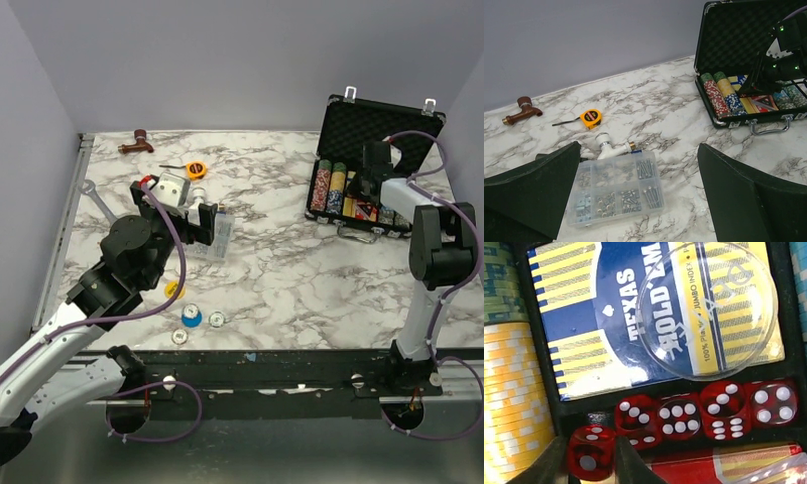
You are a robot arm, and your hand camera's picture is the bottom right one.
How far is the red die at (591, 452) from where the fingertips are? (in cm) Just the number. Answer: 0.7
